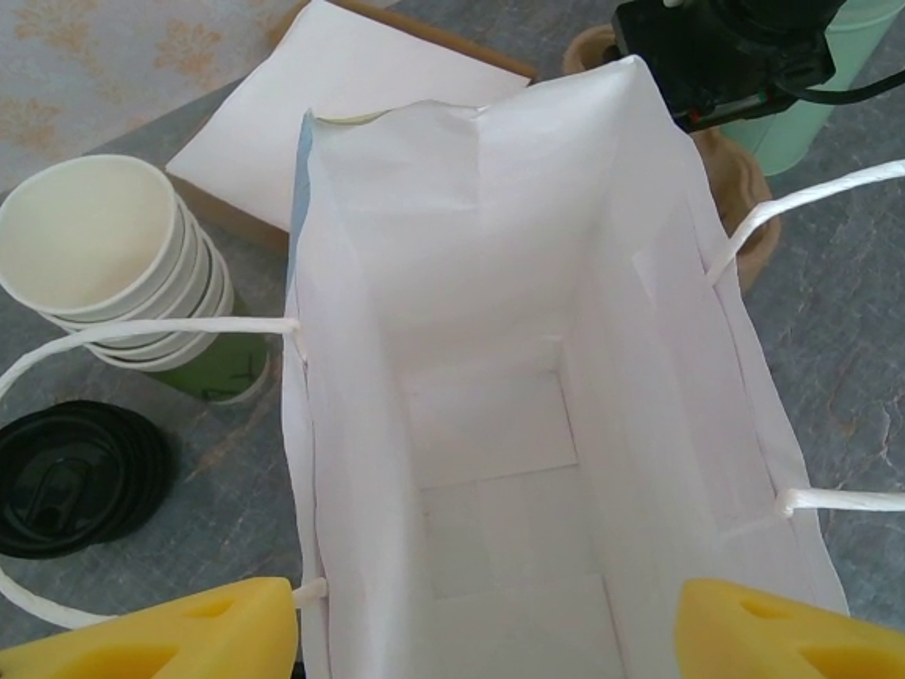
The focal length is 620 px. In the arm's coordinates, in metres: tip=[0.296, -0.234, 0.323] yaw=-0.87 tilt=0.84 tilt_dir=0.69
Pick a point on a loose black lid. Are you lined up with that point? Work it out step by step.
Loose black lid: at (69, 471)
Going straight down, the gripper lands at: (483, 622)
Gap right in the picture ≈ -0.254 m
Gap up in the picture ≈ 0.086 m
Picture right, in the arm's axes = (cos(yaw), sin(yaw)) = (cos(-0.87), sin(-0.87)) = (0.645, -0.764)
Picture up, in the arm's axes = (-sin(yaw), cos(yaw)) = (0.764, 0.645)
Move = gap right × picture right + gap up × picture up = -0.254 × (0.645, -0.764) + 0.086 × (0.764, 0.645) = (-0.098, 0.250) m
Goal = tip + move = (0.296, -0.234) + (-0.098, 0.250) = (0.198, 0.016) m
Length of the move = √((-0.098)² + 0.250²) = 0.269 m
Lined up (within 0.02 m)? 0.269 ≥ 0.02, so no
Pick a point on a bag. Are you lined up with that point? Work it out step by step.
Bag: at (515, 204)
Going straight down, the gripper lands at: (483, 622)
Gap right in the picture ≈ 0.013 m
Gap up in the picture ≈ 0.147 m
Picture right, in the arm's axes = (cos(yaw), sin(yaw)) = (cos(-0.87), sin(-0.87)) = (0.645, -0.764)
Picture up, in the arm's axes = (-sin(yaw), cos(yaw)) = (0.764, 0.645)
Move = gap right × picture right + gap up × picture up = 0.013 × (0.645, -0.764) + 0.147 × (0.764, 0.645) = (0.121, 0.085) m
Goal = tip + move = (0.296, -0.234) + (0.121, 0.085) = (0.417, -0.149) m
Length of the move = √(0.121² + 0.085²) = 0.148 m
Lined up (within 0.02 m)? 0.148 ≥ 0.02, so no
